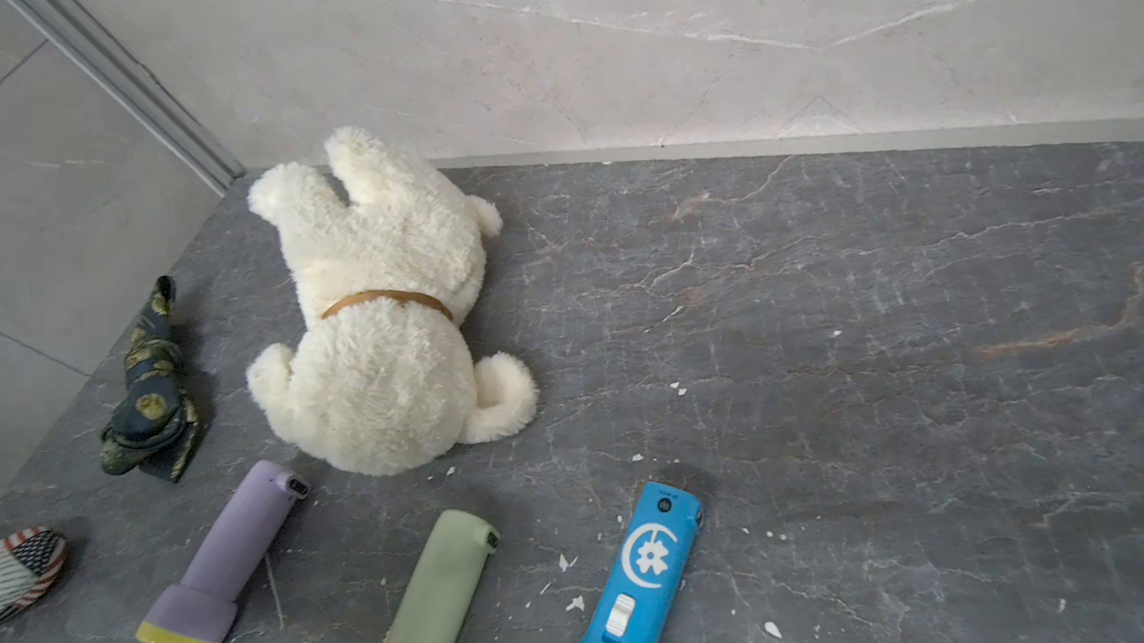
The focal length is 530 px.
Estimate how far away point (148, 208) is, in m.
0.648
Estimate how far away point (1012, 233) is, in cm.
34.6
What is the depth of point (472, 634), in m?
0.320
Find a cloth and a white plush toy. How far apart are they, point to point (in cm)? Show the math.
Cloth: pixel (152, 434), depth ~ 45.0 cm
White plush toy: pixel (379, 391), depth ~ 31.8 cm
Offset across the image ~ 25.9 cm
Depth offset = 45.0 - 31.8 = 13.2 cm
Distance = sqrt(offset across the image**2 + depth offset**2) = sqrt(25.9**2 + 13.2**2) = 29.1 cm
